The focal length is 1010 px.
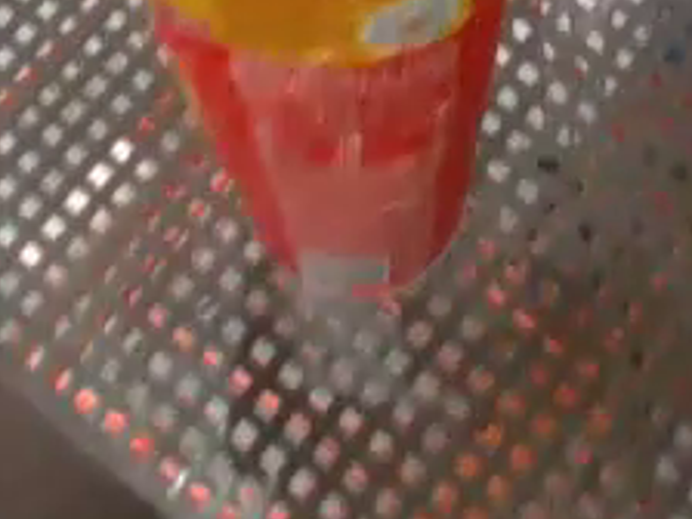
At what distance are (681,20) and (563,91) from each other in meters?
0.04

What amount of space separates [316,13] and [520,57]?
0.668 feet

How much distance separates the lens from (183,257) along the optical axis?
0.32 meters

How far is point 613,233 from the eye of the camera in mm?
317

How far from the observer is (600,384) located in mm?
309

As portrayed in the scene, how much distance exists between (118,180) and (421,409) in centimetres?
12.1

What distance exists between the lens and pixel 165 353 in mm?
317

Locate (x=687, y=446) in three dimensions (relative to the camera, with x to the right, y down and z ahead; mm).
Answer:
(98, 53, 303)

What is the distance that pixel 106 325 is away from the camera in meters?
0.32

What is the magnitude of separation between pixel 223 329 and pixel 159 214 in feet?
0.14

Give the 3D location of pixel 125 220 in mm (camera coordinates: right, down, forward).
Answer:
(-72, -13, 325)

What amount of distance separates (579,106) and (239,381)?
5.42 inches

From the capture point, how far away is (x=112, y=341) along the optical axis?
31.7 centimetres

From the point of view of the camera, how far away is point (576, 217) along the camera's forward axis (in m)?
0.32

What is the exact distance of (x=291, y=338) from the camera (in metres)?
0.32

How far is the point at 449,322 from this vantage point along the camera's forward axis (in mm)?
316

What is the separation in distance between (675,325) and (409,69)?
181 millimetres

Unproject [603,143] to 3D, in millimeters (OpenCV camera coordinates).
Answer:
(81, -37, 322)
